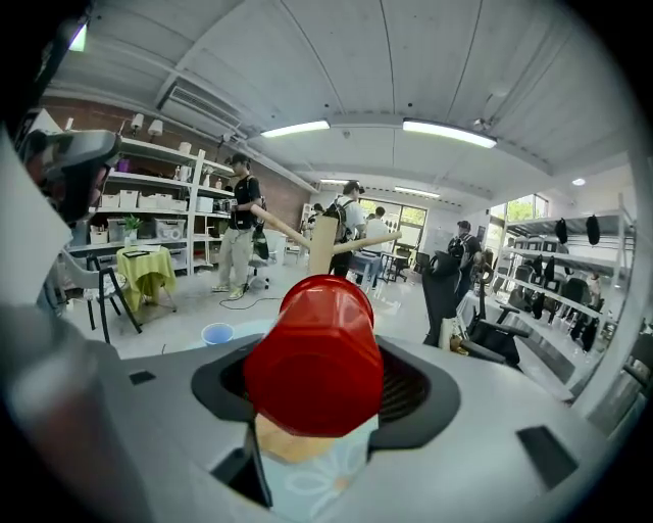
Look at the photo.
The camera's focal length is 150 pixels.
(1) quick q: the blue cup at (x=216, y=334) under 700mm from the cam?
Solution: yes
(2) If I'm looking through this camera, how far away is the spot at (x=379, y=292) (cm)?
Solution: The camera is separated from the spot at (x=379, y=292) by 329.0cm.
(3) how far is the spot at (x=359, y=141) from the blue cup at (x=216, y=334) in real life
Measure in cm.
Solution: From the blue cup at (x=216, y=334) to the spot at (x=359, y=141) it is 358.8cm.
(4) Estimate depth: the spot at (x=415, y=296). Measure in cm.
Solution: The distance from the camera to the spot at (x=415, y=296) is 339.3cm.
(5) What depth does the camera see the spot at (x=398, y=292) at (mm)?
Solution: The distance from the camera to the spot at (x=398, y=292) is 3514mm.
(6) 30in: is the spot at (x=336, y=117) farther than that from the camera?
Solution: yes
